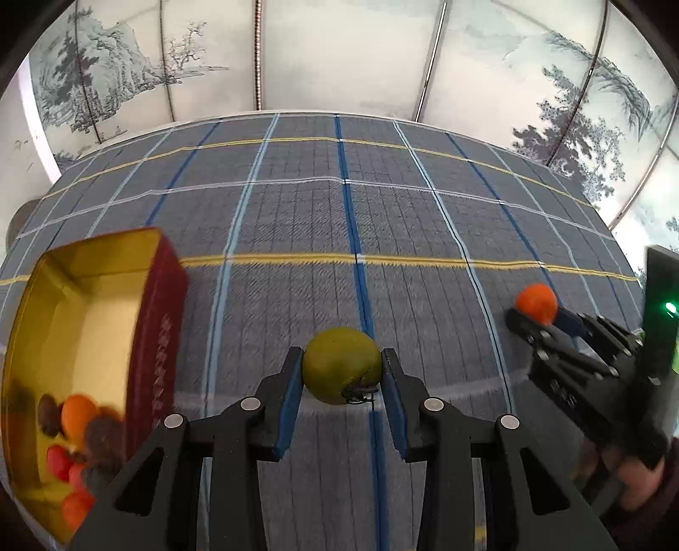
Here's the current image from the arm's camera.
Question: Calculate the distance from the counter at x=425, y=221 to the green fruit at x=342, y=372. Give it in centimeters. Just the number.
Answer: 19

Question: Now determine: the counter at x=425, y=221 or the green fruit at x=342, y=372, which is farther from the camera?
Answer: counter

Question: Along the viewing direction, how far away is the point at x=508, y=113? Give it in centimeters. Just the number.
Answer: 54

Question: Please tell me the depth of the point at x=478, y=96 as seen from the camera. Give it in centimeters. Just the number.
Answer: 54

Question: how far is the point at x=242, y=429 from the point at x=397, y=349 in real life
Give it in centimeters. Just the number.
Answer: 12

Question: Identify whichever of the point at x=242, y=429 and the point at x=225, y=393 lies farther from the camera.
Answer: point at x=225, y=393

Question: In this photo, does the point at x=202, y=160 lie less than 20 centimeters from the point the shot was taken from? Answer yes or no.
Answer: No

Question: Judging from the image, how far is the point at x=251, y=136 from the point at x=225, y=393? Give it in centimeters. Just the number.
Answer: 34

